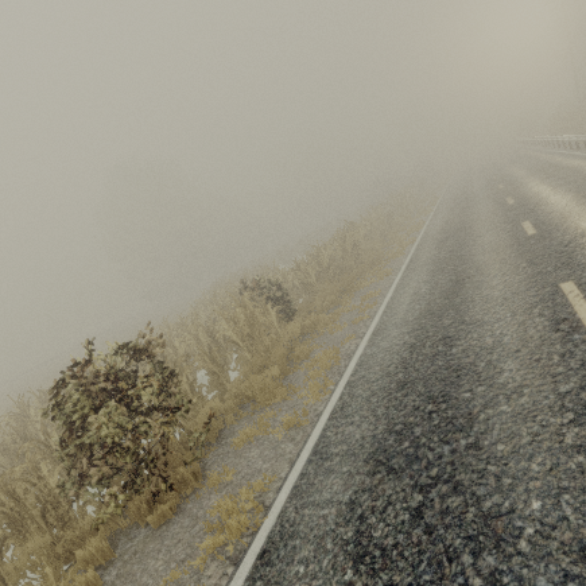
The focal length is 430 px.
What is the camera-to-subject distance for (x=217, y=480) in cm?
618

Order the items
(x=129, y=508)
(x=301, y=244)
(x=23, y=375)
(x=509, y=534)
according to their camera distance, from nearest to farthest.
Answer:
1. (x=509, y=534)
2. (x=129, y=508)
3. (x=301, y=244)
4. (x=23, y=375)

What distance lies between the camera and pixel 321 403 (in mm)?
7200

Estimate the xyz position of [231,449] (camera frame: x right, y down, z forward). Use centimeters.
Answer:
(-104, 262, 712)

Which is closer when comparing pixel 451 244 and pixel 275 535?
pixel 275 535

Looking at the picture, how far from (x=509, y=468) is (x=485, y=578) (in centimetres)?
108

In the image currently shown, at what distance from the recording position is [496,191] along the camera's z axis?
66.2ft

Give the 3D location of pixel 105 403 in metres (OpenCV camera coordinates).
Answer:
(-2.79, 1.65, 6.38)

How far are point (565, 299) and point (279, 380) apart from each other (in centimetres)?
557

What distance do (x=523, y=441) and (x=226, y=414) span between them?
20.0 ft

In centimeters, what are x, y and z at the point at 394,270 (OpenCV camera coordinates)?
(353, -78, 1508)

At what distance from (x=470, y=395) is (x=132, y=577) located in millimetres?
4509

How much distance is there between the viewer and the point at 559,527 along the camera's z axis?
290 centimetres

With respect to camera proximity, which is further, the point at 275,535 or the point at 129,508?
the point at 129,508

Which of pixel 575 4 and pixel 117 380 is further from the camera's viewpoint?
pixel 575 4

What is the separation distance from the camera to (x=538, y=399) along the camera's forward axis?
4.33 m

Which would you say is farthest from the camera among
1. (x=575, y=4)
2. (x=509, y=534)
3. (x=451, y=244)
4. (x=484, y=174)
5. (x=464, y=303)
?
(x=575, y=4)

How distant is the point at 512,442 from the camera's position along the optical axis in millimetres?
3902

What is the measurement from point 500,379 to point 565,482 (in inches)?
73.2

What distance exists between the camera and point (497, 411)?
4.44 metres
